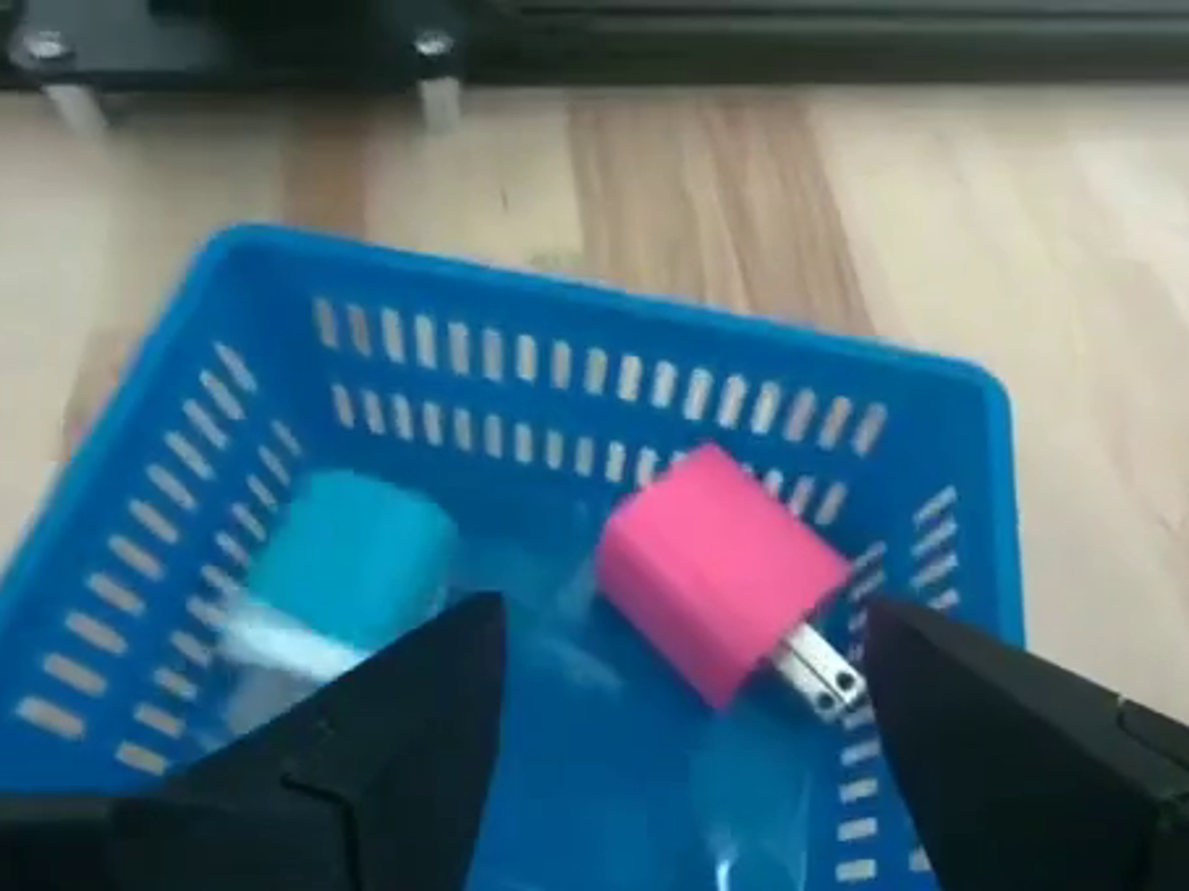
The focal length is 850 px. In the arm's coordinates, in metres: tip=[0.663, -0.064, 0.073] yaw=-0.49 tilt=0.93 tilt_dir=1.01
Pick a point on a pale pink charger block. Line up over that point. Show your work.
Pale pink charger block: pixel (718, 572)
Going straight down, the gripper lands at: (630, 759)
Gap right in the picture ≈ 0.013 m
Gap up in the picture ≈ 0.026 m
Picture right, in the arm's axes = (cos(yaw), sin(yaw)) = (cos(-0.49), sin(-0.49)) = (0.882, -0.471)
Picture up, in the arm's axes = (-sin(yaw), cos(yaw)) = (0.471, 0.882)
Move = gap right · picture right + gap up · picture up = 0.013 · (0.882, -0.471) + 0.026 · (0.471, 0.882) = (0.024, 0.017) m
Target = tip + move = (0.663, -0.064) + (0.024, 0.017) = (0.687, -0.047) m
Length of the move = √(0.024² + 0.017²) = 0.029 m
Already lined up (within 0.02 m)? 0.029 ≥ 0.02, so no
